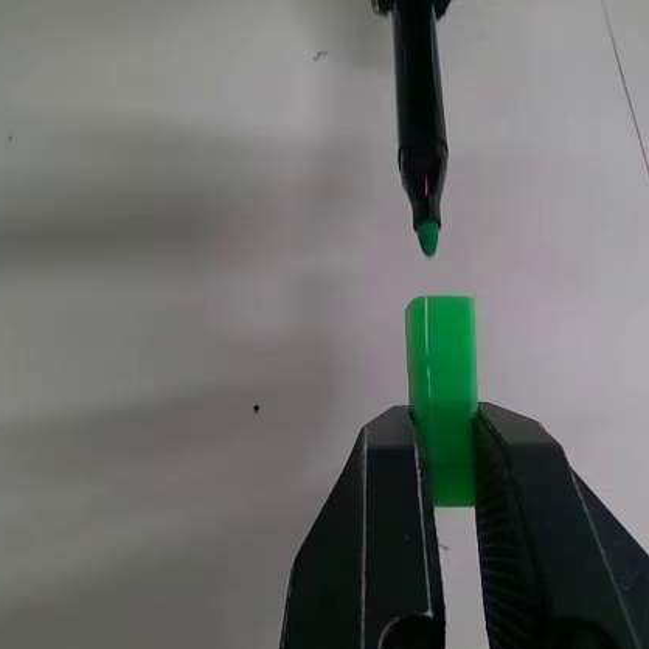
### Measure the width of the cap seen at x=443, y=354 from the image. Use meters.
0.010

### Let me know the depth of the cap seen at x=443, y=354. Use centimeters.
9.5

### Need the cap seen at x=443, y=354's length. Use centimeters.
3.3

